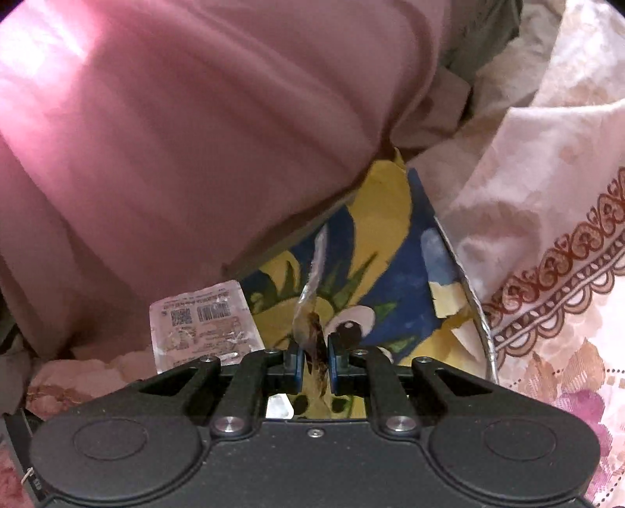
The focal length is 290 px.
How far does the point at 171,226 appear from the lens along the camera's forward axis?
1.824ft

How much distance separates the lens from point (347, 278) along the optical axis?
294mm

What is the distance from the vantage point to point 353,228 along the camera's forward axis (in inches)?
12.53

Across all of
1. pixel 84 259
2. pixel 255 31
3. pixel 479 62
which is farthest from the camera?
pixel 84 259

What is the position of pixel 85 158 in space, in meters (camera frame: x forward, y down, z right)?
(0.427, -0.229, -0.474)

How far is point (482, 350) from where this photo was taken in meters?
0.14

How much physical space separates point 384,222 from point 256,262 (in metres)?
0.19

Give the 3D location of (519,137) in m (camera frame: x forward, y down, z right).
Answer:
(0.147, -0.090, 0.137)

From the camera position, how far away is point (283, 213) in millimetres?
458

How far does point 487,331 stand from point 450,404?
89 mm

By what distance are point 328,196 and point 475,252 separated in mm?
278

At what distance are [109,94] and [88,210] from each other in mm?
254

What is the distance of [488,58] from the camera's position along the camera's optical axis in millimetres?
311

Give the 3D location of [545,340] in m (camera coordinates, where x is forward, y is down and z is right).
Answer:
(0.138, 0.044, 0.144)

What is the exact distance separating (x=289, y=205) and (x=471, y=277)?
12.65 inches

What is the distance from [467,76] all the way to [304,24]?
0.841 feet

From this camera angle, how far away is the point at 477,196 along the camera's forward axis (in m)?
0.18

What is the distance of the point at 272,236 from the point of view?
47.8 centimetres

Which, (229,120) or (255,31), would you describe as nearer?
(255,31)

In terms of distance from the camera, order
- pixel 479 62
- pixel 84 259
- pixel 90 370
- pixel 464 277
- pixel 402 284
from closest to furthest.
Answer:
pixel 464 277 → pixel 402 284 → pixel 479 62 → pixel 90 370 → pixel 84 259

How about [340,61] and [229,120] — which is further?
[229,120]

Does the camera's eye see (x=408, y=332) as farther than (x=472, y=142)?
No

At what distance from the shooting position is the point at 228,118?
1.306 feet
